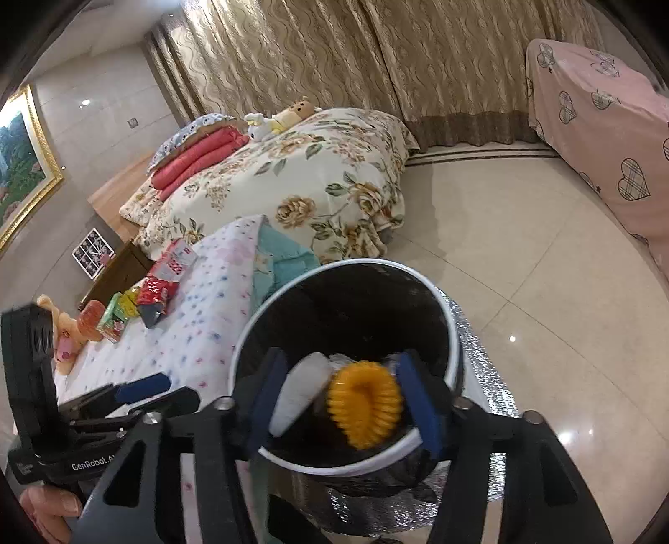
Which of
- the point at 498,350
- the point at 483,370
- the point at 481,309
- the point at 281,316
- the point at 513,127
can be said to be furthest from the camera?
the point at 513,127

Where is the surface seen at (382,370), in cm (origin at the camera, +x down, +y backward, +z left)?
(6.0, -17.8, -3.1)

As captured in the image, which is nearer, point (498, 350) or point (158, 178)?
point (498, 350)

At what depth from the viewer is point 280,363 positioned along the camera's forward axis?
0.110 metres

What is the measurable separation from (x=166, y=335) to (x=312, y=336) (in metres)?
0.193

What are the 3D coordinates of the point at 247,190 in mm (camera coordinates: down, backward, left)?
(-357, -856, 341)

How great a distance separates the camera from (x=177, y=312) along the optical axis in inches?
11.70

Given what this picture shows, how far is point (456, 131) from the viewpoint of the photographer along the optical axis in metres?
1.446

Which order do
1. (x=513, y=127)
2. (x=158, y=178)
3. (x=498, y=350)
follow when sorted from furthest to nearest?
(x=513, y=127), (x=158, y=178), (x=498, y=350)

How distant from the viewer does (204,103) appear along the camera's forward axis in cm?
156.0

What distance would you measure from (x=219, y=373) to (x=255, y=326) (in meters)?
0.064

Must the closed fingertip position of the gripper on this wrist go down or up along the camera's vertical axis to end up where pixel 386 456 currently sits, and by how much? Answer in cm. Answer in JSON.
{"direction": "down", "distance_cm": 6.5}

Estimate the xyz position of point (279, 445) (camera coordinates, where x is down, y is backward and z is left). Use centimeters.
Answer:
(12.9, -17.8, 4.9)

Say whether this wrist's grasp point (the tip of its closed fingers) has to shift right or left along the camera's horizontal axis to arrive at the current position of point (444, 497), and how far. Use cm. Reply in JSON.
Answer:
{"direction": "right", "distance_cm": 2.4}

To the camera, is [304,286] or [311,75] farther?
[311,75]

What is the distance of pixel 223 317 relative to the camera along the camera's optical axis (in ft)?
0.869

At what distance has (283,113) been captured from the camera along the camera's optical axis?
107.3cm

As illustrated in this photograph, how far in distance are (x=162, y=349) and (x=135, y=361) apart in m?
0.071

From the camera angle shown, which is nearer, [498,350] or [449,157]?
[498,350]

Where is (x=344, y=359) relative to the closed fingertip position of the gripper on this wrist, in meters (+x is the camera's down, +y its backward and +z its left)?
(0.047, -0.163, -0.004)

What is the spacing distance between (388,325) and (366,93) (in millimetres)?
1759

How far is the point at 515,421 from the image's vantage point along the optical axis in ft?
0.214

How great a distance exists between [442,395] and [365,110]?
1481 millimetres

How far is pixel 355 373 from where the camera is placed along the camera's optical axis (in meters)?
0.175

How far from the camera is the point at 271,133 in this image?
1.087m

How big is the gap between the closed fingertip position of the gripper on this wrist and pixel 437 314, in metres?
0.102

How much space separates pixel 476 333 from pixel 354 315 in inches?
19.61
